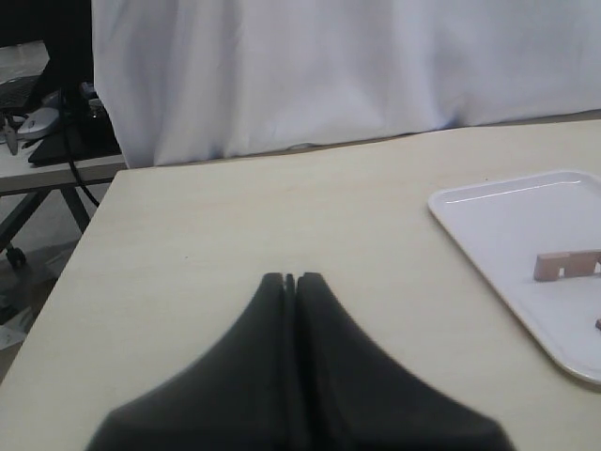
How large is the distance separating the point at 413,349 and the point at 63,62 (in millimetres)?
691

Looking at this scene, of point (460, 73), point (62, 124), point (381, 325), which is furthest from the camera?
point (62, 124)

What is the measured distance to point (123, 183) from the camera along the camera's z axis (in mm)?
661

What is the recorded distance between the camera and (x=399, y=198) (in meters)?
0.541

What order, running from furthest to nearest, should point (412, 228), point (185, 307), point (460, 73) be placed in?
point (460, 73) > point (412, 228) > point (185, 307)

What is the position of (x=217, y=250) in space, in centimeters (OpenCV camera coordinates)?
(-8.8, 4.9, 49.8)

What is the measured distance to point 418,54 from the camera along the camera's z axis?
625mm

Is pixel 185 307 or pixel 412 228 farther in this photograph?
pixel 412 228

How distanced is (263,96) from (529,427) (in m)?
0.503

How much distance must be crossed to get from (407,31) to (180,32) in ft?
0.965

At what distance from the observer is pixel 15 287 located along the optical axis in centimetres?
152.3

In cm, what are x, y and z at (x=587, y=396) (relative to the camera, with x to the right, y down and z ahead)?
(18.1, 12.1, 29.2)

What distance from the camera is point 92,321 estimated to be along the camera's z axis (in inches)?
16.73

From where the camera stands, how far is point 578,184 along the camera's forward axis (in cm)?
51.2

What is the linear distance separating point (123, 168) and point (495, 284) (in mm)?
587

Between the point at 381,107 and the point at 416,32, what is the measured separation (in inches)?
4.28

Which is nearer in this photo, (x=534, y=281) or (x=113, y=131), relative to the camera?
(x=534, y=281)

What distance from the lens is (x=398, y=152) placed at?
2.128ft

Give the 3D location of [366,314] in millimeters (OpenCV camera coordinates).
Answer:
(56, 91, 383)

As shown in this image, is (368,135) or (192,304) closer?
(192,304)

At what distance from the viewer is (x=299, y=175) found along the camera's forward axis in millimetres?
628

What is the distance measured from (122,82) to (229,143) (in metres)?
0.166

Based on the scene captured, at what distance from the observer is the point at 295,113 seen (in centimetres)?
66.8
